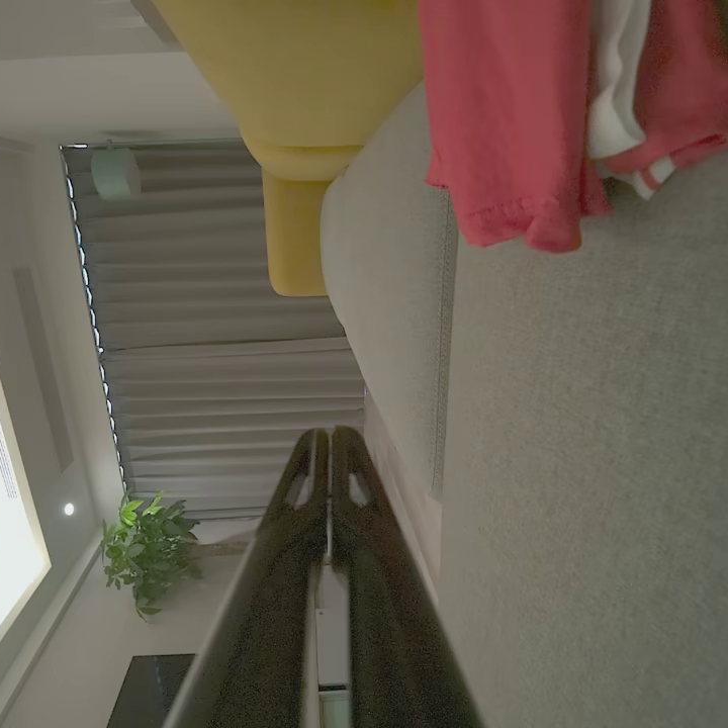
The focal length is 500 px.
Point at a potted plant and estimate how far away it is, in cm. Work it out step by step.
Position in the image: (147, 544)
Edges: (145, 508), (155, 612)
Size in pixels = √((155 - 145)² + (612 - 508)²) = 104 px
Physical size ≈ 73.1 cm
Distance = focal length × physical size / size in pixels = 500 × 73.1 / 104 = 351.4 cm
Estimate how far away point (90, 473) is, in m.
4.20
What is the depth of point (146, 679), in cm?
278.3
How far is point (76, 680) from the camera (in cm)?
291.1
